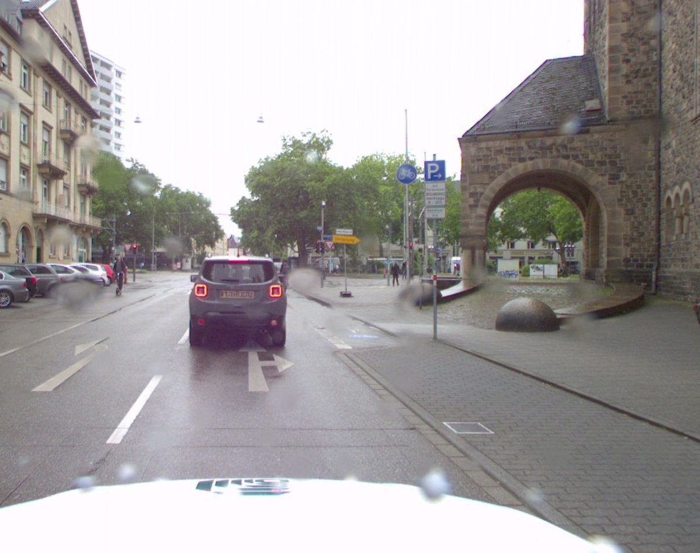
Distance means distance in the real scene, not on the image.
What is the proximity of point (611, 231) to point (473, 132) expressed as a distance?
6.58 meters

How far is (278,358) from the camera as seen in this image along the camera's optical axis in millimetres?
9286

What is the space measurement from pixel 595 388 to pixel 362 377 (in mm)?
2684

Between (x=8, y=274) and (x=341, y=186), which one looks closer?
(x=8, y=274)

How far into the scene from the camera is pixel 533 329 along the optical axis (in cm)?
1329

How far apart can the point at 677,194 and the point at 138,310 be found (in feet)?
62.6

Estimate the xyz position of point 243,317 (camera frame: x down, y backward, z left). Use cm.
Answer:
(70, -977, 195)

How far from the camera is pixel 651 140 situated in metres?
24.4

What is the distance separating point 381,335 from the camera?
12.7 m

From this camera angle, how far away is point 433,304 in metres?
20.2

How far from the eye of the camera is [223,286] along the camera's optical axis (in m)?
9.73

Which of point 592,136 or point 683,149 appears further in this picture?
point 592,136

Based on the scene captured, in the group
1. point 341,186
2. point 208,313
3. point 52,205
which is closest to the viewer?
point 208,313

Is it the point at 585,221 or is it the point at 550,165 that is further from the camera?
the point at 585,221

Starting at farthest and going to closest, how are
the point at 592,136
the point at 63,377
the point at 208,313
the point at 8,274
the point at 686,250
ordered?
the point at 592,136, the point at 686,250, the point at 8,274, the point at 208,313, the point at 63,377

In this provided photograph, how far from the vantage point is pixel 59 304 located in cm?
2064

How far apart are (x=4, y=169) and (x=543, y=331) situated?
31646mm

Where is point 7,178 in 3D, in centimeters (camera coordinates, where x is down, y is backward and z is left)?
(-591, -3127, 2110)

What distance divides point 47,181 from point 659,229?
122 feet

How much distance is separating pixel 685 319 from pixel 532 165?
36.7 ft

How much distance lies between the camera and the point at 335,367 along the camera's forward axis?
847 centimetres

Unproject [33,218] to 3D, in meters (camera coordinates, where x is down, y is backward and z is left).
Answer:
(-3.91, -35.34, 21.84)

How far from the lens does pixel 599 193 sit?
989 inches
